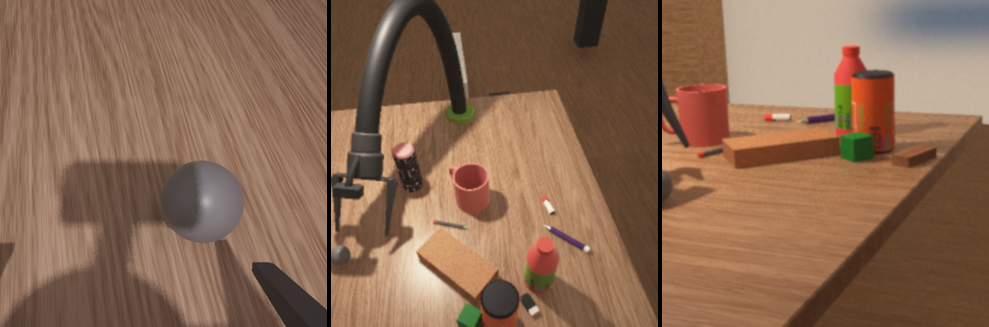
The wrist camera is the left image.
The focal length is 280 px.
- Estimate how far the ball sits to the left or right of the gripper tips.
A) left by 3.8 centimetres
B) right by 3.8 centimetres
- B) right by 3.8 centimetres
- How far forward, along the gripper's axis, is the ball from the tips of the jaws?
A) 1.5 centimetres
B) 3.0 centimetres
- B) 3.0 centimetres
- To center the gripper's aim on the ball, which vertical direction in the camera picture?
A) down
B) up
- B) up
